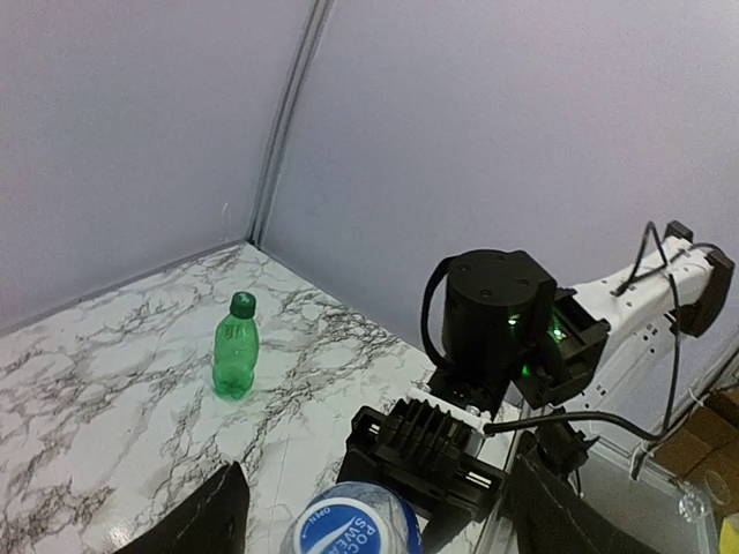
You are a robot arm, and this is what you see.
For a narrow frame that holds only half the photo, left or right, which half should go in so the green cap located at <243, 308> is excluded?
right

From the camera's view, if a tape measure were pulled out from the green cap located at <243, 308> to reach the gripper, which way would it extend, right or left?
right

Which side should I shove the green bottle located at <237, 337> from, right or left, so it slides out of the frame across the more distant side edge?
left

